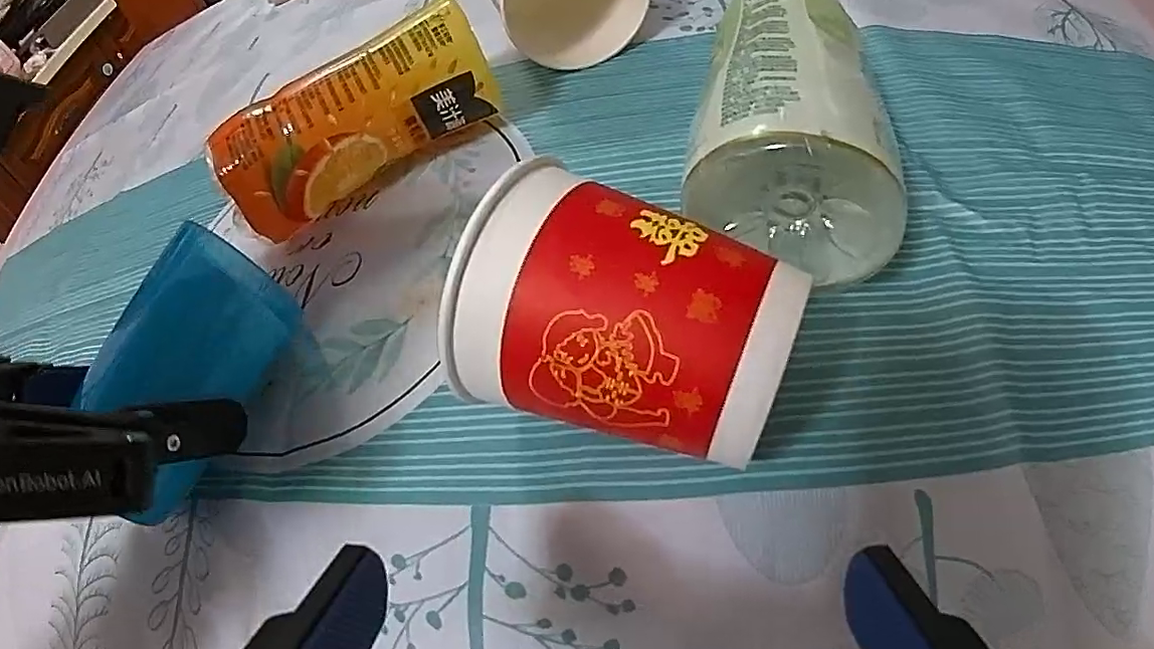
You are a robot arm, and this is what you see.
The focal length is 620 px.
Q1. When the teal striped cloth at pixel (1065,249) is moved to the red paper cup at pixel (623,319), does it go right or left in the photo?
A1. left

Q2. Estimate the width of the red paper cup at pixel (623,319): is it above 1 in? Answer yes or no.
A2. yes

